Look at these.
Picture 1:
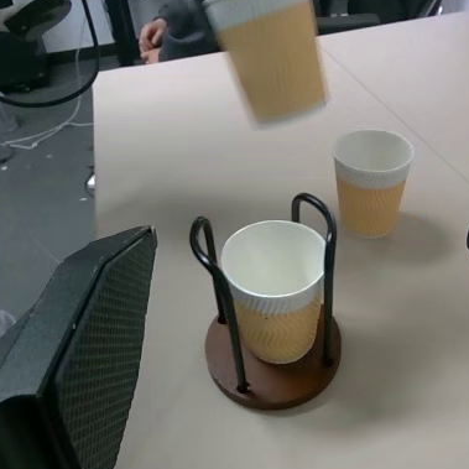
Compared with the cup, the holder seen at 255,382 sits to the left in the photo.
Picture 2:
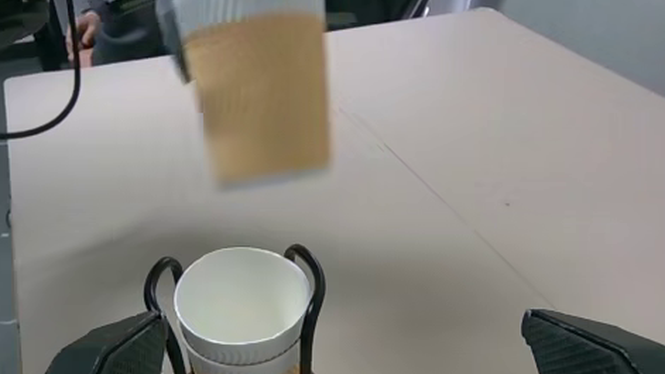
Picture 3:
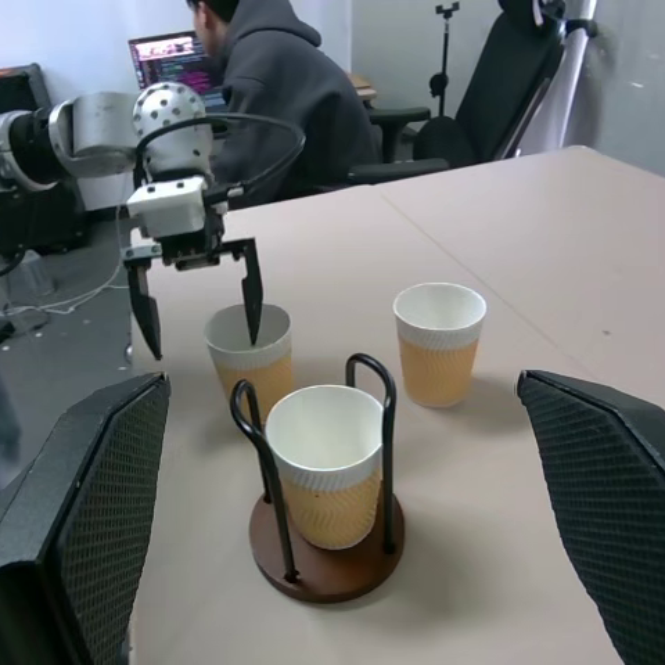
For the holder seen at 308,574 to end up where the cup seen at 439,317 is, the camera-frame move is 11.5cm to the right, 16.2cm up and 12.5cm forward.
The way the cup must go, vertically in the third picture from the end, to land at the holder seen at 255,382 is down.
